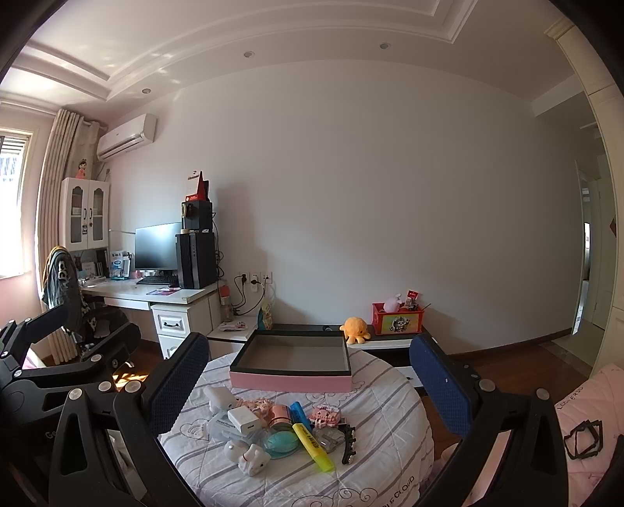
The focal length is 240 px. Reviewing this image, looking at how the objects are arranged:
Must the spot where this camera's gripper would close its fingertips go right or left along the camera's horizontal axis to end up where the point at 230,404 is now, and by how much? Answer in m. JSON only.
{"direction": "left", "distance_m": 0.149}

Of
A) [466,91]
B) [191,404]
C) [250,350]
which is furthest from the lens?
[466,91]

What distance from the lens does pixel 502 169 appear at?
4.755 feet

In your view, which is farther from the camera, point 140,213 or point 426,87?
point 140,213

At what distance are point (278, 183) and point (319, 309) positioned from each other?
0.964m

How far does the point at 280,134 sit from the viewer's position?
5.323 feet

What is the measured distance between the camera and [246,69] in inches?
60.99

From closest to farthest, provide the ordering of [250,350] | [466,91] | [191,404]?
[191,404]
[250,350]
[466,91]

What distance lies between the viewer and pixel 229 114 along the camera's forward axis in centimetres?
163.5

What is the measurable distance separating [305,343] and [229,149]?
5.327 ft

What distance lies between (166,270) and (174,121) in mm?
1384

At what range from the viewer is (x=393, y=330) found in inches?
58.17

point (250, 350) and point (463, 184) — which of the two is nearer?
point (250, 350)

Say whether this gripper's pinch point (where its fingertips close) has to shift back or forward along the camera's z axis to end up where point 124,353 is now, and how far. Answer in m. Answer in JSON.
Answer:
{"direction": "back", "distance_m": 0.027}

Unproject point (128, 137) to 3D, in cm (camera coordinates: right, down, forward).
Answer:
(-170.6, -123.8, 156.5)

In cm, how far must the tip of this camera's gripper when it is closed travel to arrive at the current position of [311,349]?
61.6

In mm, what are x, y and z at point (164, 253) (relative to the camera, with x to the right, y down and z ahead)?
(-1114, -108, 1640)

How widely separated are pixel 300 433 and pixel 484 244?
6.354ft

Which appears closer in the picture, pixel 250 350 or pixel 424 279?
pixel 250 350

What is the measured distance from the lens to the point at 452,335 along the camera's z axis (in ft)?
5.418

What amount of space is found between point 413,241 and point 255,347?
1.366 m

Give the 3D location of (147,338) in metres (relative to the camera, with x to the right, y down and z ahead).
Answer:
(-1.627, 0.726, 1.968)

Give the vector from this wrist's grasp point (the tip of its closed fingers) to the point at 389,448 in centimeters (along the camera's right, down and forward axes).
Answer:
(13.8, 26.9, 17.3)

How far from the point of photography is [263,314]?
1584 millimetres

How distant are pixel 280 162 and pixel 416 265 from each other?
4.094 ft

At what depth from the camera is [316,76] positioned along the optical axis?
1530mm

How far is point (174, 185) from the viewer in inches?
68.66
